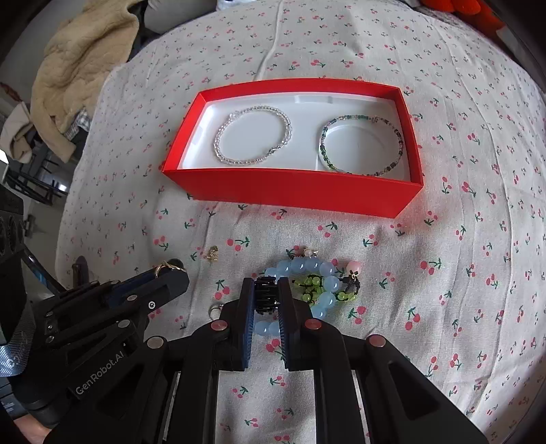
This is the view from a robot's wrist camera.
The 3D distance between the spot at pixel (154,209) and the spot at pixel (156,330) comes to 12.5 centimetres.
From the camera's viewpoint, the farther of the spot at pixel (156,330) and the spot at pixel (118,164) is the spot at pixel (118,164).
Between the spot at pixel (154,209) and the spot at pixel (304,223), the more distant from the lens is the spot at pixel (154,209).
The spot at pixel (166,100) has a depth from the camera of 26.2 centimetres.
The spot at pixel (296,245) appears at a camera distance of 16.2 centimetres.
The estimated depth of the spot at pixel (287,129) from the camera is 15.0 centimetres.
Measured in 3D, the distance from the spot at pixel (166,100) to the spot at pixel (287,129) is 24.6 centimetres.
